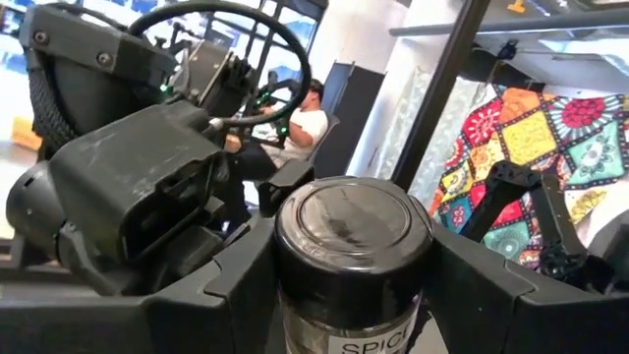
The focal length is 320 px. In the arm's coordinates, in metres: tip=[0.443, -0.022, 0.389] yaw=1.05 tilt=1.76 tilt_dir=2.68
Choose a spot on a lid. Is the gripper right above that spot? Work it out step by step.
Lid: at (352, 234)
Where the gripper would land: (346, 235)
Gap right in the picture ~ -0.002 m
Gap up in the picture ~ -0.021 m
Picture right, in the arm's axes = (cos(yaw), sin(yaw)) = (cos(1.05), sin(1.05)) = (0.498, 0.867)
Picture up, in the arm's axes = (-sin(yaw), cos(yaw)) = (-0.867, 0.498)
Move = gap right * picture right + gap up * picture up = -0.002 * (0.498, 0.867) + (-0.021) * (-0.867, 0.498) = (0.017, -0.012) m
New position = tip + move = (0.443, -0.022) + (0.017, -0.012) = (0.460, -0.034) m
Distance to move = sqrt(0.017**2 + (-0.012)**2) = 0.021 m
Lined up (within 0.02 m)? 0.021 >= 0.02, so no
